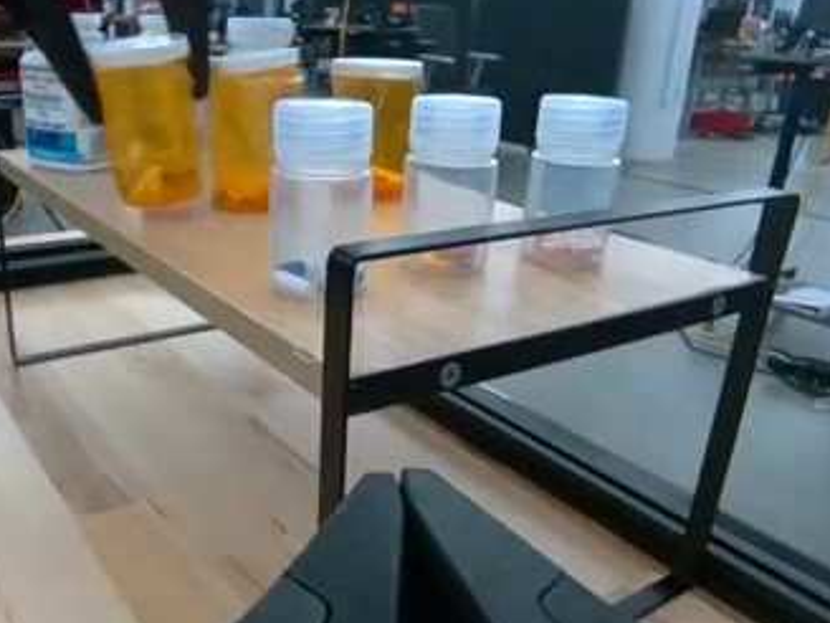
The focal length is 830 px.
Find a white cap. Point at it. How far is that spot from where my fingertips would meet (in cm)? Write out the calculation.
Where the fingertips would meet: at (395, 508), depth ~ 10.9 cm
White cap: at (322, 125), depth ~ 25.9 cm
Forward = object depth - fingertip depth = 25.9 - 10.9 = 15.0 cm
Right of the fingertips ~ -0.8 cm
Down from the fingertips ~ -9.5 cm
Distance = sqrt(forward**2 + right**2 + down**2) = sqrt(15.0**2 + (-0.8)**2 + (-9.5)**2) = 17.8 cm
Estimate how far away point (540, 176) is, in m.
0.315
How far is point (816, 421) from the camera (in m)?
1.926
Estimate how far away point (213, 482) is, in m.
0.437
